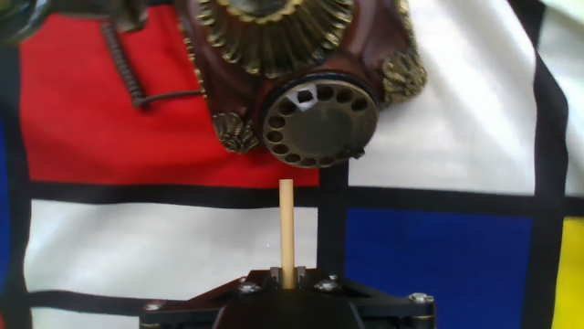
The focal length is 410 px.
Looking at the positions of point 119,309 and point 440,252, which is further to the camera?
point 119,309

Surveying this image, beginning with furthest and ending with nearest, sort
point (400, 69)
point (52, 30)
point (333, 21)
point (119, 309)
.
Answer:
point (119, 309) → point (52, 30) → point (400, 69) → point (333, 21)

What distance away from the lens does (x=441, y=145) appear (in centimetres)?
36.2

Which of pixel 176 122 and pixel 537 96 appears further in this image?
pixel 176 122

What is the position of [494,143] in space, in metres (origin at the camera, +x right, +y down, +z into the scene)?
(0.171, -0.014, 0.356)

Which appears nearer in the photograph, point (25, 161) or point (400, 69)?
point (400, 69)

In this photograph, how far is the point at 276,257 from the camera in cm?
39.4

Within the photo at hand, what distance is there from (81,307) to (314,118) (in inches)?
12.84

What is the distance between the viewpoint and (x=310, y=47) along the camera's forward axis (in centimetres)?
26.1

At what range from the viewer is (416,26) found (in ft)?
1.164

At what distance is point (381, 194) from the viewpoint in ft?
1.227

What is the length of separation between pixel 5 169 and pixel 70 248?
0.338ft

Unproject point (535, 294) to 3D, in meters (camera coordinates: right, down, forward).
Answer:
(0.212, 0.118, 0.365)

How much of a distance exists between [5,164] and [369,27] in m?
0.377

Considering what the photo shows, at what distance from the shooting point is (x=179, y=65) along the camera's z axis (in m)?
0.383

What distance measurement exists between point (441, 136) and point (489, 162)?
0.046 m

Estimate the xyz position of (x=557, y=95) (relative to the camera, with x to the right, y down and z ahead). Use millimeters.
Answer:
(216, -54, 342)

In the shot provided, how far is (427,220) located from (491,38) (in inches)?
6.44

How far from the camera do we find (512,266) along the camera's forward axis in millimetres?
365

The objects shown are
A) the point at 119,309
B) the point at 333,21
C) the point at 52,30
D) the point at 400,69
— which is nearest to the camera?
the point at 333,21

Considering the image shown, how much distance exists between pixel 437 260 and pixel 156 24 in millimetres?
335

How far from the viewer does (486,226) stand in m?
0.364

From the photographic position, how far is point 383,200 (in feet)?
1.229
